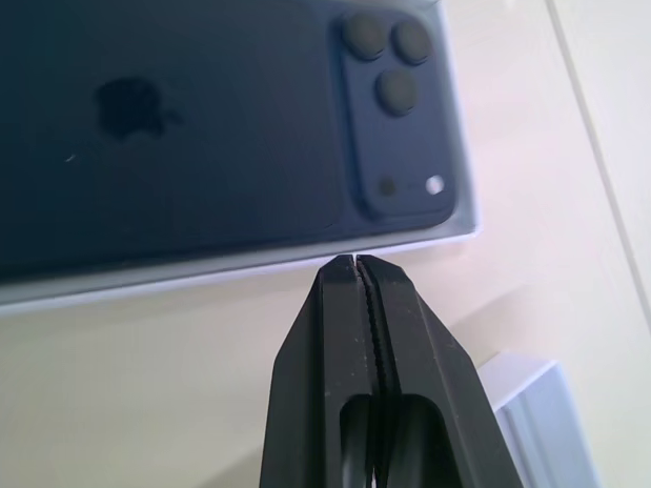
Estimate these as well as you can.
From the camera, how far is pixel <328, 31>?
13.7 cm or so.
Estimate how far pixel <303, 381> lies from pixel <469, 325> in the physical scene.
Approximately 13.4 cm.
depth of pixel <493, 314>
The depth is 18.6 cm.
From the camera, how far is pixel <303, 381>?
Its depth is about 6.2 cm.
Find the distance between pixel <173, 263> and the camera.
Looks like 10.9 cm.
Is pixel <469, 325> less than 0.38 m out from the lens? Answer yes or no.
yes
